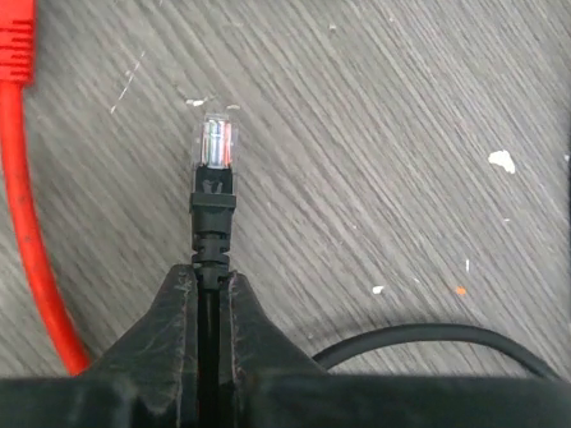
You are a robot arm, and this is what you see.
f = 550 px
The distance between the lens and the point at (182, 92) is 15.2 cm.
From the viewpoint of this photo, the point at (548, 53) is 20.2 cm away.
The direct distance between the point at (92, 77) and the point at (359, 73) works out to 8.0 cm.
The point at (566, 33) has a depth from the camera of 20.5 cm.
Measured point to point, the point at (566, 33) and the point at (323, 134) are 10.2 cm apart.
